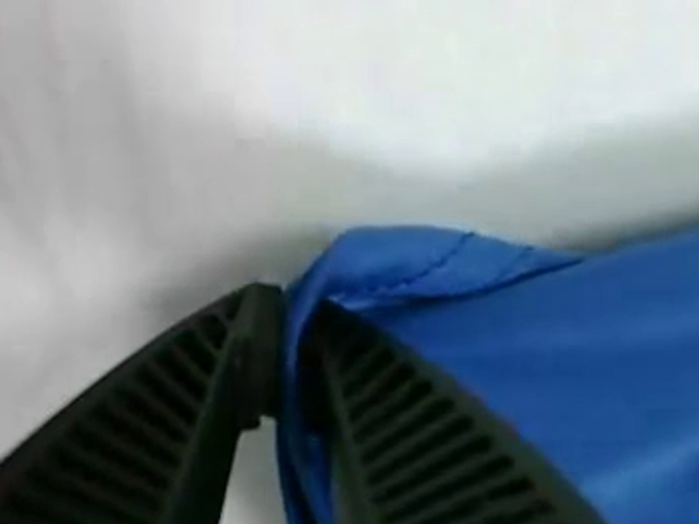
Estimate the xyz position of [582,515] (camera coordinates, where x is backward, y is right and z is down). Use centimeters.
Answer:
(-9.0, 2.2, 2.4)

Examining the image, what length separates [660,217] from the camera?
0.136 m

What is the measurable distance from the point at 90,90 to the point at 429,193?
0.169ft

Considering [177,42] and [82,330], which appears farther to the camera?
[82,330]

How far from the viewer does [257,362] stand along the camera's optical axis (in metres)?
0.121

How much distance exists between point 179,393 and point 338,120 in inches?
1.79

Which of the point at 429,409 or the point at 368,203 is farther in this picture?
the point at 368,203

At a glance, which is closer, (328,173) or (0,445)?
(328,173)

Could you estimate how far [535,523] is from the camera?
0.296 feet

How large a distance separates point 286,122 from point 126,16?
2.7cm

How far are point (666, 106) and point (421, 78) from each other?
35 millimetres

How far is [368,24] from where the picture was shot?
121 mm

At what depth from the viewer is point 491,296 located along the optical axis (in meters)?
0.135

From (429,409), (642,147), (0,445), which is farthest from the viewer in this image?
(0,445)

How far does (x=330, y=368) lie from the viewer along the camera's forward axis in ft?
0.377

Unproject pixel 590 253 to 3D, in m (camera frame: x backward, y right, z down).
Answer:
(-0.137, 0.036, -0.001)

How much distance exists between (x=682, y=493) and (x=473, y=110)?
73 millimetres

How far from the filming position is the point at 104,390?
0.105 metres

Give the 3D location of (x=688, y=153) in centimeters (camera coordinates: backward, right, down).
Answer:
(-13.1, 4.9, -1.6)

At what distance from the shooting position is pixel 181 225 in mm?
135

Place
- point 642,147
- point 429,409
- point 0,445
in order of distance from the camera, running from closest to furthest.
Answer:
point 429,409
point 642,147
point 0,445

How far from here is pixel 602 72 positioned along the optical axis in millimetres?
125

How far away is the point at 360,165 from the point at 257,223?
1.8cm
